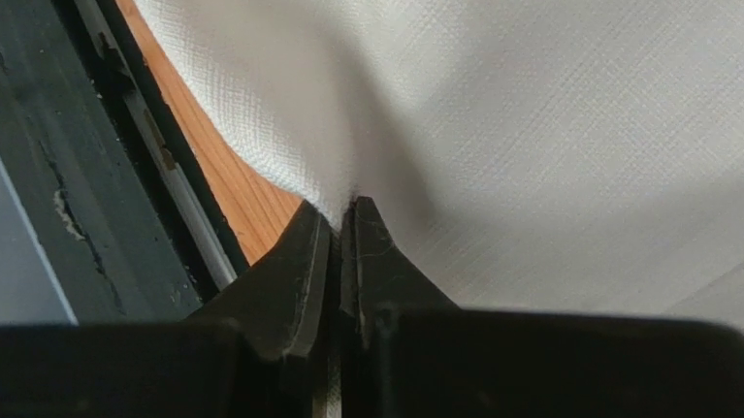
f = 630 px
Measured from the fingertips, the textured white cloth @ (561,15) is 6.6 centimetres away.
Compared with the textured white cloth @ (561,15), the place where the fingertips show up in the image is lower.
